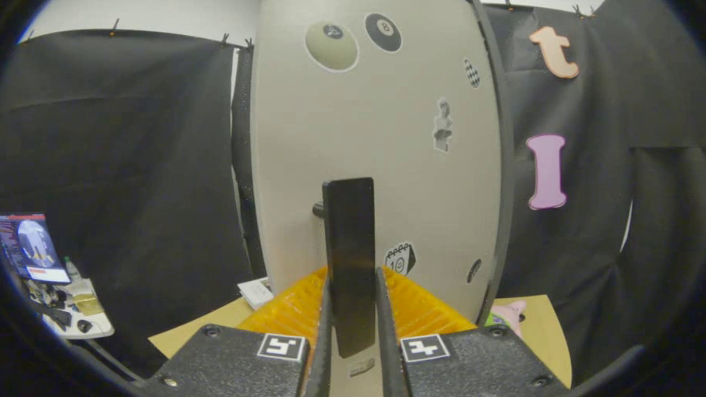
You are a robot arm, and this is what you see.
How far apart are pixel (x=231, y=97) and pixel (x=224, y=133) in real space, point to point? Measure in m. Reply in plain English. 0.238 meters
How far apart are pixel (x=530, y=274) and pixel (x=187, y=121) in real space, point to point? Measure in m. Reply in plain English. 1.747 meters
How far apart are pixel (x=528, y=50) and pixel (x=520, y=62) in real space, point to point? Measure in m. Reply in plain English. 0.091 meters
